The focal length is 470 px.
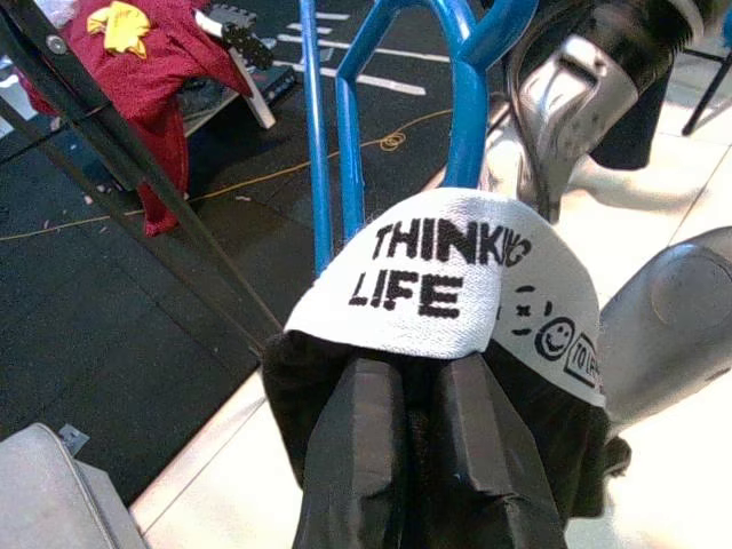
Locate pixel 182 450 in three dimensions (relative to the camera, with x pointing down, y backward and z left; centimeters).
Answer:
(38.1, -100.5, 40.8)

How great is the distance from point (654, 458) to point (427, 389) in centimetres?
88.4

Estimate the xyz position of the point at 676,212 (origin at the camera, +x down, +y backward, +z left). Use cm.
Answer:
(-13.7, -101.9, -67.3)

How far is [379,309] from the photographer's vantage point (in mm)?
82

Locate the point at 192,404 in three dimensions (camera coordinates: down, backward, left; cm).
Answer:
(29.6, -105.6, 40.5)

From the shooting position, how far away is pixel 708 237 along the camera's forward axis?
29.7 cm

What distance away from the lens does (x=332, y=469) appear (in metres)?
0.065

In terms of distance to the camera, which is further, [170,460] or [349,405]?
[170,460]

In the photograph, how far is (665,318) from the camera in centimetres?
30.6

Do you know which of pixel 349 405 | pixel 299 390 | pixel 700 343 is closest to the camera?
pixel 349 405

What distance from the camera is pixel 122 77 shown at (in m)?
1.222

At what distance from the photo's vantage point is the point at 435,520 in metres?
0.067

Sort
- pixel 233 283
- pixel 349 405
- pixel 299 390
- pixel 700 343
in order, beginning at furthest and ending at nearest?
pixel 233 283 → pixel 700 343 → pixel 299 390 → pixel 349 405

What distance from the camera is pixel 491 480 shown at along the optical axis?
0.198 ft

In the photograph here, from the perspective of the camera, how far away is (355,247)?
90mm

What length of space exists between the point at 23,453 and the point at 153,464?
300mm

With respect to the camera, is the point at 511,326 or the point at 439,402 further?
the point at 511,326

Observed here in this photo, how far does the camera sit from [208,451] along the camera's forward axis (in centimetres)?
98.8

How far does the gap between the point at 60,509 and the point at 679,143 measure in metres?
1.438

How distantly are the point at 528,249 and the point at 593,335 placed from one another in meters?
0.037

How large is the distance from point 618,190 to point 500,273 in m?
1.184

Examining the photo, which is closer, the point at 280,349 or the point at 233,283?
the point at 280,349

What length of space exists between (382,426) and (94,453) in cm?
122.4
